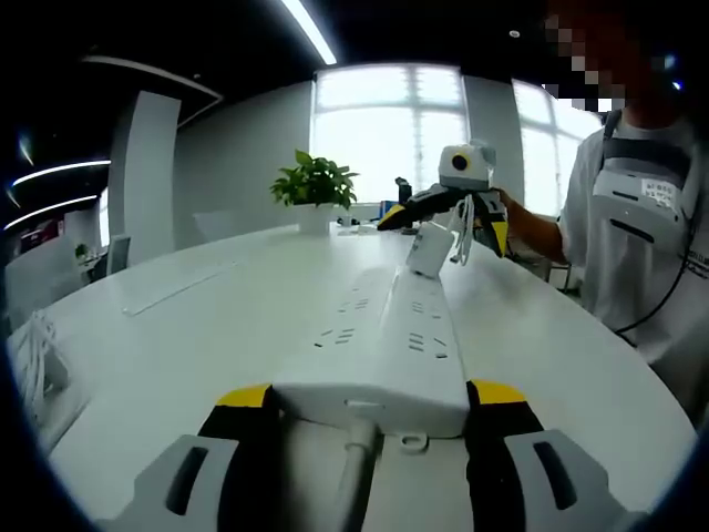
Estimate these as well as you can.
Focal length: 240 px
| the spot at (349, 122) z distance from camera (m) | 2.257 |
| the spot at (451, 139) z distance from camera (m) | 2.136 |
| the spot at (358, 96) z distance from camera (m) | 2.135 |
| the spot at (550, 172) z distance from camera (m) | 1.911 |
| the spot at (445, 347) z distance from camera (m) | 0.118 |
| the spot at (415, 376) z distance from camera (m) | 0.091 |
